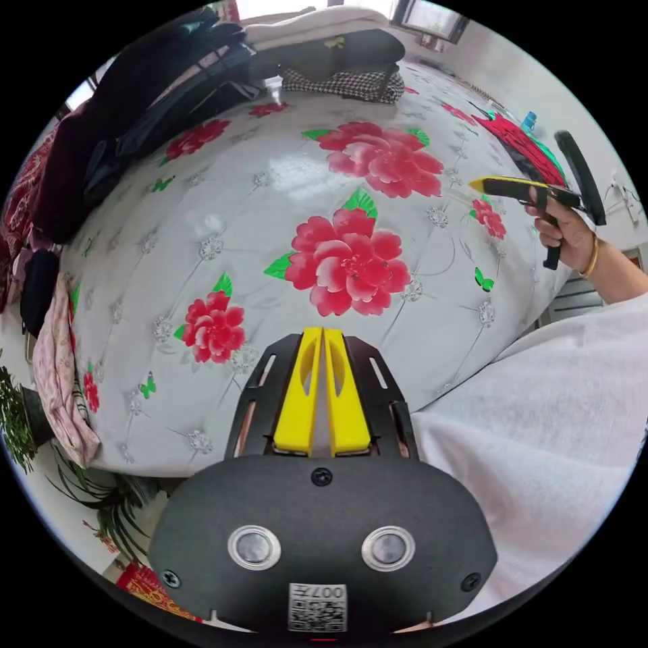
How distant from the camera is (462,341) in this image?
0.223 meters

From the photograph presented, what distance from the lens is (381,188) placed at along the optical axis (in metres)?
0.226

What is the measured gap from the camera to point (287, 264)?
219 millimetres

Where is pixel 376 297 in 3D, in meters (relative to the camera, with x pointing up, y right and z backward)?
(0.038, 0.060, -0.220)

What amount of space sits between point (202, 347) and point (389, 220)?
0.972ft

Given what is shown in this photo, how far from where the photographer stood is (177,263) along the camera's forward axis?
0.213 meters

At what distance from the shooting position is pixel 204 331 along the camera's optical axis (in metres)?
0.211

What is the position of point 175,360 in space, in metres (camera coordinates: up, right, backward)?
(-0.042, -0.204, -0.206)

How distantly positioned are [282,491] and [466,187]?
1.467 feet

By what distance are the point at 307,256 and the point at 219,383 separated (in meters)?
0.191

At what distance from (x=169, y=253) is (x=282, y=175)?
20.6cm

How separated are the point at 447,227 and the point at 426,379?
223 mm

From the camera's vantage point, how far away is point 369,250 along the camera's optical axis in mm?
223

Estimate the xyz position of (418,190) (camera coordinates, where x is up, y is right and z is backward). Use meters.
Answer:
(0.216, 0.143, -0.227)

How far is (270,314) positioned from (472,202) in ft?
1.262

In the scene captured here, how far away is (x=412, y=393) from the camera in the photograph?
0.218 metres

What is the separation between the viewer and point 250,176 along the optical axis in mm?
223

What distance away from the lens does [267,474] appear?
45 millimetres
